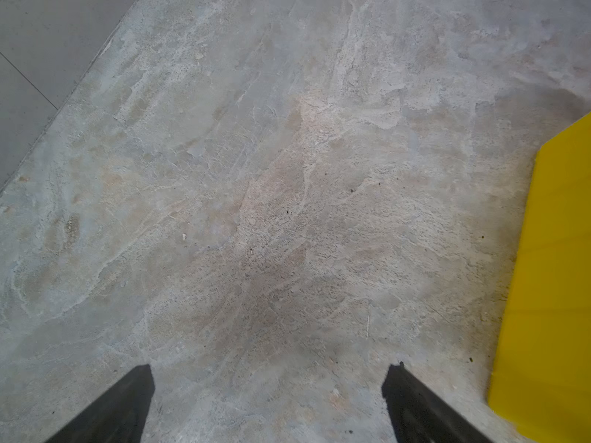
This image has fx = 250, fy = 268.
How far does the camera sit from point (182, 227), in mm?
It's roughly 196 mm from the lens.
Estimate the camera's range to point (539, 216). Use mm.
Roughly 204 mm from the viewpoint.
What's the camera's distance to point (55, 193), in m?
Estimated at 0.195 m.
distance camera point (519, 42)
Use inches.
Its depth is about 11.6 in.
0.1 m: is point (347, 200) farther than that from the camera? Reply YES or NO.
YES
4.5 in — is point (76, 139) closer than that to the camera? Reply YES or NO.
NO
